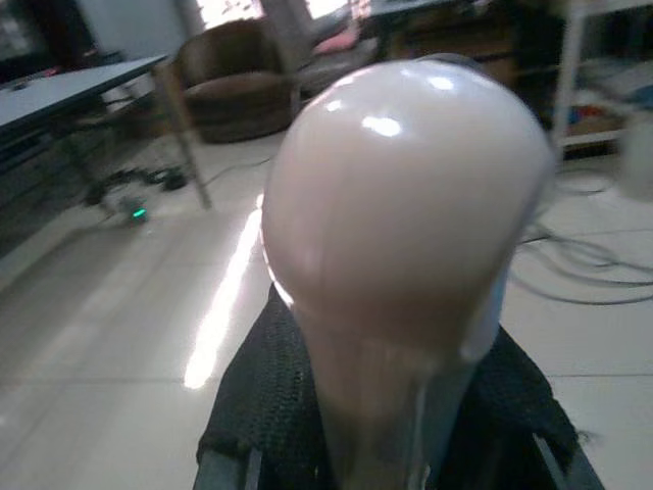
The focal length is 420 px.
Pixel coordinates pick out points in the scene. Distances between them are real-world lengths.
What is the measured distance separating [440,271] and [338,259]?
0.012 m

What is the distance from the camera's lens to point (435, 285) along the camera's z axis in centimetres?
5.0

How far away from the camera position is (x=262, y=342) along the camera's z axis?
63 mm

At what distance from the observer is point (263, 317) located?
0.068 metres

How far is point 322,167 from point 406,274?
0.054ft

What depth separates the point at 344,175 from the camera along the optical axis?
0.050 m

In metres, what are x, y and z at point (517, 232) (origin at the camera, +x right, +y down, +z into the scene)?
(0.024, -0.002, 0.053)

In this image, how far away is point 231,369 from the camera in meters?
0.067

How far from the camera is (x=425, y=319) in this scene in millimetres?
52

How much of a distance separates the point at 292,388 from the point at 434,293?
0.024 metres

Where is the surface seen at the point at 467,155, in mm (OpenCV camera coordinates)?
(16, -10, 49)

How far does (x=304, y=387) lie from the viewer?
5.8 cm

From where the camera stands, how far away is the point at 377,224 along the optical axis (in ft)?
0.160

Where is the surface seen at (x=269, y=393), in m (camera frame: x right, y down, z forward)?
(-0.008, 0.020, 0.057)

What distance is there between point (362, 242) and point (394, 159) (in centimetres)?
1.0

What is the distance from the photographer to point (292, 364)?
59 millimetres
